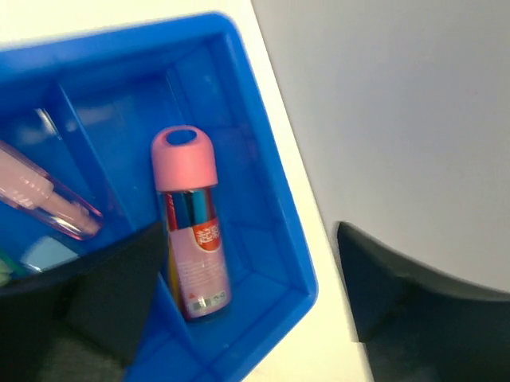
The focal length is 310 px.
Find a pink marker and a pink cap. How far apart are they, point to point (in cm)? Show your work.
Pink marker: pixel (29, 190), depth ≈ 17.1 cm
Pink cap: pixel (185, 166), depth ≈ 20.0 cm
Gap in the image plane ≈ 8.1 cm
Depth gap = 20.0 - 17.1 = 2.9 cm
Straight-line distance = √(gap in the image plane² + depth gap²) = √(8.1² + 2.9²) = 8.6 cm
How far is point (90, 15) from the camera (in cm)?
19.6
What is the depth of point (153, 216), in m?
0.228
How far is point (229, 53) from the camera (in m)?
0.177
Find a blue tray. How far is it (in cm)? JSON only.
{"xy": [88, 101], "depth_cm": 19.7}
